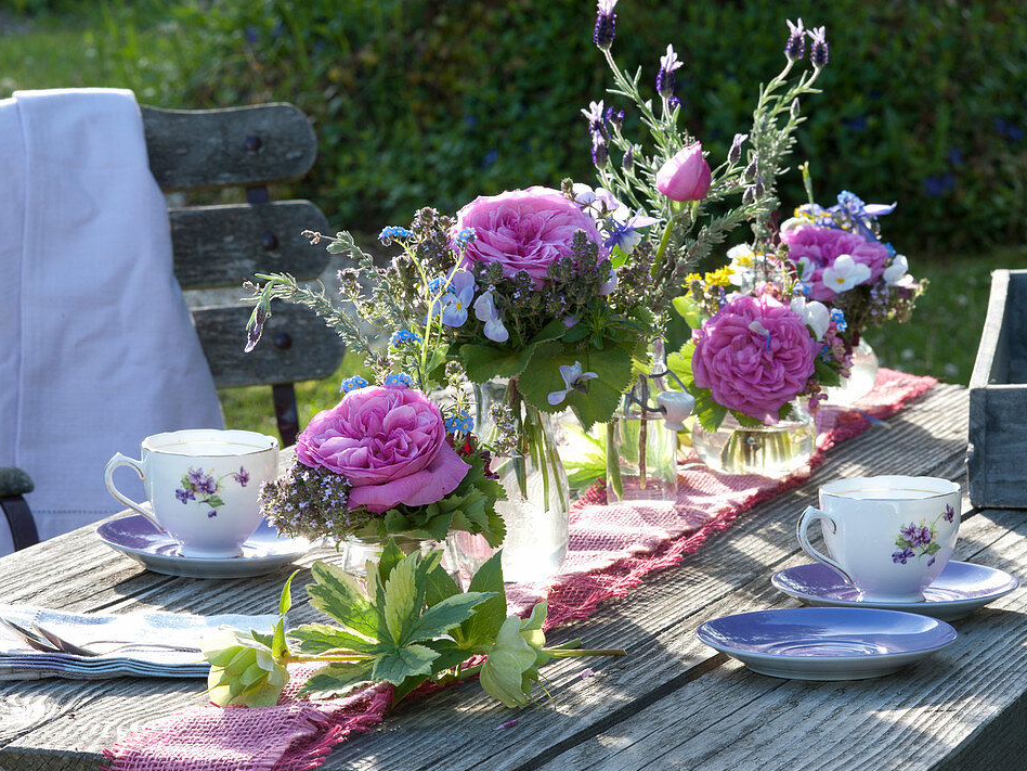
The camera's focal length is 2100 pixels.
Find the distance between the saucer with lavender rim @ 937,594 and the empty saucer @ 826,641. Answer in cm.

10.2 centimeters.

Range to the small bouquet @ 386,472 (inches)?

45.9 inches.

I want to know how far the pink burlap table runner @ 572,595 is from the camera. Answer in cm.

128.9 centimeters.

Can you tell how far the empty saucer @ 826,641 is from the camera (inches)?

46.8 inches.

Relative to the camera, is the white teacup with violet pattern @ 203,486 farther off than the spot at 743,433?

No.

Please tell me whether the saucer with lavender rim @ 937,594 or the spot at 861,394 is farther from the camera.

The spot at 861,394.

